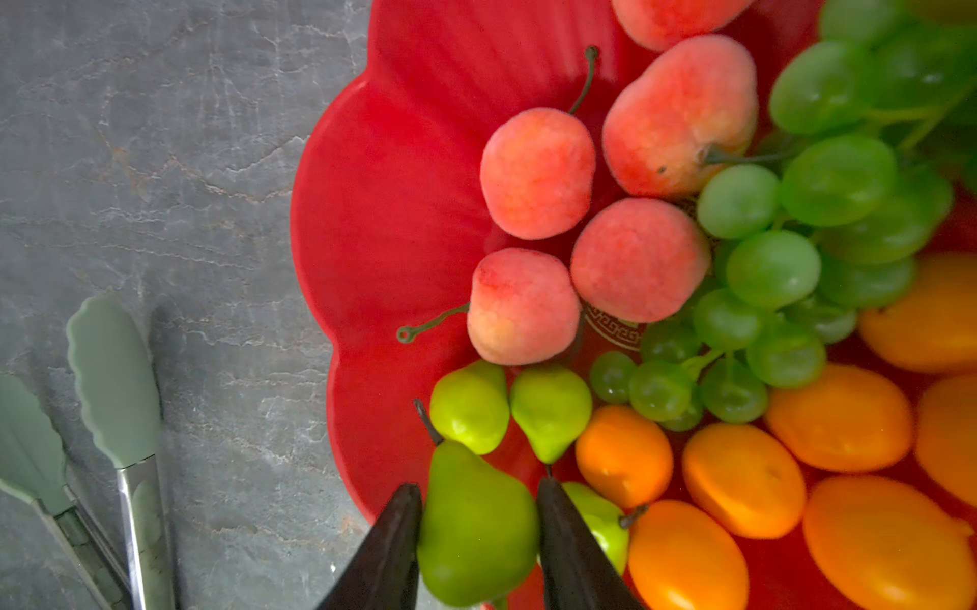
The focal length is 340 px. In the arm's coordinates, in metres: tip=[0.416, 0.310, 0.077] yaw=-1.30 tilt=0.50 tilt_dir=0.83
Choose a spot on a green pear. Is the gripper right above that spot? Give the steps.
Green pear: pixel (480, 522)
Where the gripper would land: (481, 499)
Error right in the image: about 0.005 m
Error up in the image: about 0.006 m (as if seen from straight overhead; perspective puts the point's pixel below the landing spot)
Image right, in the arm's axes = (cos(yaw), sin(yaw)) = (cos(-1.30), sin(-1.30)) = (0.267, -0.964)
Image up, in the arm's axes = (-sin(yaw), cos(yaw)) = (0.964, 0.267)
Move = error right * image right + error up * image up = 0.005 * (0.267, -0.964) + 0.006 * (0.964, 0.267) = (0.007, -0.003) m
Target = tip + move = (0.416, 0.310) + (0.007, -0.003) = (0.423, 0.307) m
Distance to move = sqrt(0.007^2 + (-0.003)^2) = 0.008 m
Lined up (within 0.02 m)? 0.008 < 0.02, so yes
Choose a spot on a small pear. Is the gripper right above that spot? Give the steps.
Small pear: pixel (469, 397)
Where the gripper would land: (481, 499)
Error right in the image: about -0.013 m
Error up in the image: about 0.018 m
Image right, in the arm's axes = (cos(yaw), sin(yaw)) = (cos(-1.30), sin(-1.30)) = (0.267, -0.964)
Image up, in the arm's axes = (-sin(yaw), cos(yaw)) = (0.964, 0.267)
Move = error right * image right + error up * image up = -0.013 * (0.267, -0.964) + 0.018 * (0.964, 0.267) = (0.014, 0.017) m
Target = tip + move = (0.416, 0.310) + (0.014, 0.017) = (0.430, 0.327) m
Distance to move = sqrt(0.014^2 + 0.017^2) = 0.022 m
Lined up (within 0.02 m)? 0.022 >= 0.02, so no
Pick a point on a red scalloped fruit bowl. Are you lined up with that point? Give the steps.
Red scalloped fruit bowl: pixel (395, 232)
Where the gripper would land: (481, 499)
Error right in the image: about -0.044 m
Error up in the image: about 0.076 m
Image right, in the arm's axes = (cos(yaw), sin(yaw)) = (cos(-1.30), sin(-1.30)) = (0.267, -0.964)
Image up, in the arm's axes = (-sin(yaw), cos(yaw)) = (0.964, 0.267)
Move = error right * image right + error up * image up = -0.044 * (0.267, -0.964) + 0.076 * (0.964, 0.267) = (0.062, 0.063) m
Target = tip + move = (0.416, 0.310) + (0.062, 0.063) = (0.478, 0.373) m
Distance to move = sqrt(0.062^2 + 0.063^2) = 0.088 m
Lined up (within 0.02 m)? 0.088 >= 0.02, so no
